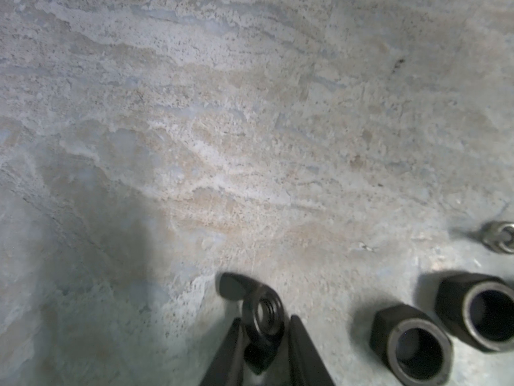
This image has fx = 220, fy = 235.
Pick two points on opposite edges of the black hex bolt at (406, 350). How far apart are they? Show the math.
True size ≈ 2.3 cm
Edge pixels: (388, 367), (435, 325)
Size in pixels = √((435 - 388)² + (367 - 325)²) = 63 px
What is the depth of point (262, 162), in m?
0.106
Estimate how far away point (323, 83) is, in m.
0.108
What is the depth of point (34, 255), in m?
0.109
